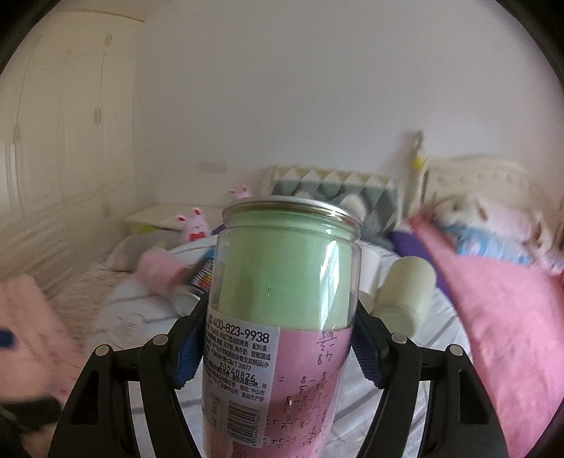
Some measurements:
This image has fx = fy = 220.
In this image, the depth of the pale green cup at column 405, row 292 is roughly 210 mm.
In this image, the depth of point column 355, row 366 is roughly 189 mm.
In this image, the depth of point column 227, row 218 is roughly 86 mm.
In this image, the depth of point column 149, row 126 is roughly 1436 mm.
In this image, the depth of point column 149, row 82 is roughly 1256 mm.
